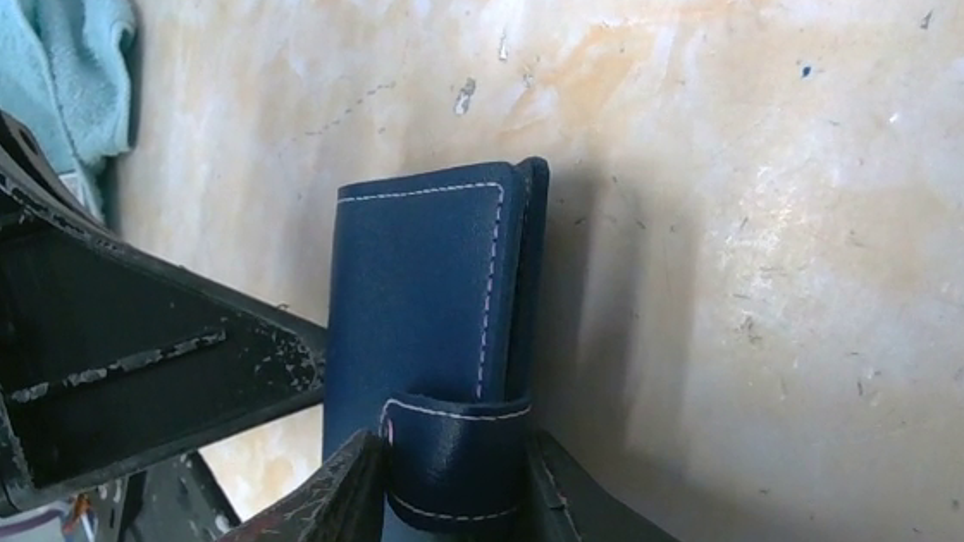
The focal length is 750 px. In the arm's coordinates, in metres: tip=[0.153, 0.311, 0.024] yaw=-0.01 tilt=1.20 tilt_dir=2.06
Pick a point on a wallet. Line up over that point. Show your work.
Wallet: at (436, 233)
Spot straight below the gripper: (513, 441)
Error right in the image ~ 0.007 m (measured parallel to the ground, though from here the point appears left of the landing spot)
Error up in the image ~ 0.039 m
Image right, in the arm's axes = (cos(yaw), sin(yaw)) = (cos(-0.01), sin(-0.01)) = (1.000, -0.010)
Image up, in the arm's axes = (-sin(yaw), cos(yaw)) = (0.010, 1.000)
Move = error right * image right + error up * image up = 0.007 * (1.000, -0.010) + 0.039 * (0.010, 1.000) = (0.007, 0.039) m
Target = tip + move = (0.153, 0.311) + (0.007, 0.039) = (0.160, 0.350) m
Distance to move = sqrt(0.007**2 + 0.039**2) = 0.040 m
Lined up before the move (within 0.02 m)? 0.040 >= 0.02, so no
